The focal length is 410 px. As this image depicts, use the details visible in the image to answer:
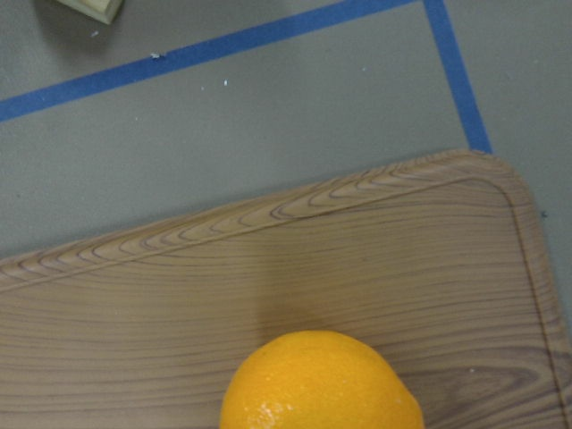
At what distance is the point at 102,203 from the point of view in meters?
0.198

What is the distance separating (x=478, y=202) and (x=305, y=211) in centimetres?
7.8

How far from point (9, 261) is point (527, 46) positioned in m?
0.263

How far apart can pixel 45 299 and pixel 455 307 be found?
7.16 inches

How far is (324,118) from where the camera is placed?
199 mm

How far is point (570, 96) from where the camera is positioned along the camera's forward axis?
0.199 meters

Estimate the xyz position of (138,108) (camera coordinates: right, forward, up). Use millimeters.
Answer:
(-71, 199, 52)

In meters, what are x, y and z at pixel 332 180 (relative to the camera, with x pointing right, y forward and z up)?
(0.021, 0.192, 0.016)

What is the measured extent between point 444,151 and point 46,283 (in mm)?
192

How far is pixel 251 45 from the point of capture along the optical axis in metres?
0.200

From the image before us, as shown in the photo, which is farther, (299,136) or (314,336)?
(299,136)

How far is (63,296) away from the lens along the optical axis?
0.601 ft

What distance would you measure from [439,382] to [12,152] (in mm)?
225

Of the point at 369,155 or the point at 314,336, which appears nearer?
the point at 314,336

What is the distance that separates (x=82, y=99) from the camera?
0.199 m

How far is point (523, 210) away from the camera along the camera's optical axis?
0.615ft

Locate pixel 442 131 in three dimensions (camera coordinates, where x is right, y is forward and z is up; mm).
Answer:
(75, 199, 40)

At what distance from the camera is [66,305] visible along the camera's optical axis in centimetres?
18.3

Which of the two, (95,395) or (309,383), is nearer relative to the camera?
(309,383)

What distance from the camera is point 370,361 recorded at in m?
0.147

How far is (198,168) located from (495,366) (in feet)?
0.534
